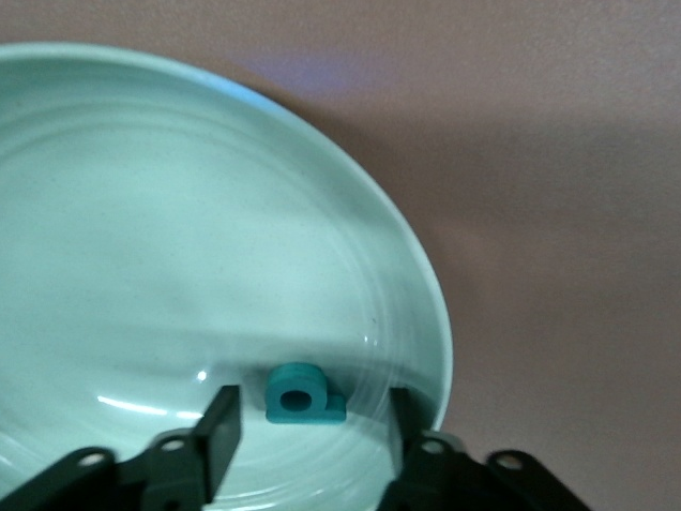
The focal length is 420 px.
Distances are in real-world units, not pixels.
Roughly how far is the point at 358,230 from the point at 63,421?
0.147 meters

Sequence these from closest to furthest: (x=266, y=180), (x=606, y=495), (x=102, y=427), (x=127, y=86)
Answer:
(x=127, y=86)
(x=266, y=180)
(x=102, y=427)
(x=606, y=495)

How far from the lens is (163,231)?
137 mm

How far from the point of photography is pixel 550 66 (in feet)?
0.391

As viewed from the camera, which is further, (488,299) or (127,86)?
(488,299)

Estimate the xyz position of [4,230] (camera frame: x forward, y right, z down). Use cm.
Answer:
(13.6, -11.0, -0.8)

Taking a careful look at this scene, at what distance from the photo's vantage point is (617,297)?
5.92 inches

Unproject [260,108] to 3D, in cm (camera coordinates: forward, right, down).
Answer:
(10.4, -2.0, -3.7)

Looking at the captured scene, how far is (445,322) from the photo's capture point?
127mm

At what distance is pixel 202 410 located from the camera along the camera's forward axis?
0.169 m

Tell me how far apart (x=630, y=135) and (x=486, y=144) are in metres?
0.045

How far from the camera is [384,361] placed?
153 millimetres

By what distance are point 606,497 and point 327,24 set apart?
0.780 ft

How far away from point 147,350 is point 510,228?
0.139 meters

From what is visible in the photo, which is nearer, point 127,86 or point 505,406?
point 127,86

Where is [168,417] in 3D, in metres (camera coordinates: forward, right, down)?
(0.170, -0.071, 0.067)

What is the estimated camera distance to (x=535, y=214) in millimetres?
138

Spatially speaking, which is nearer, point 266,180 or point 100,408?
point 266,180

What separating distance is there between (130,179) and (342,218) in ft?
0.220

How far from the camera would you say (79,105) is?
0.113 m

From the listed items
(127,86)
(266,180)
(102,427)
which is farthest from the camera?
(102,427)

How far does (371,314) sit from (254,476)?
97 millimetres

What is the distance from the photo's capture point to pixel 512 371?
0.539ft
